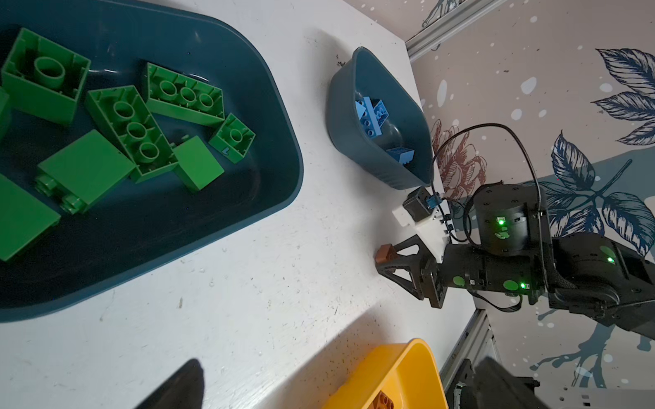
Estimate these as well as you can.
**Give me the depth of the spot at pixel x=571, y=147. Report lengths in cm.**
59.1 cm

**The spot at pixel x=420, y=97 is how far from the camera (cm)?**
81.5 cm

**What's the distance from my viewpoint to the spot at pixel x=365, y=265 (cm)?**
42.5 cm

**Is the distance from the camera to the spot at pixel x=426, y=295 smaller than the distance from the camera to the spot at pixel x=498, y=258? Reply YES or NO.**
NO

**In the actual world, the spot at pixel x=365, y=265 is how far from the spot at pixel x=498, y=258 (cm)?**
17.8 cm

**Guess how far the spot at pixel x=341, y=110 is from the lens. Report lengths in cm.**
40.2 cm

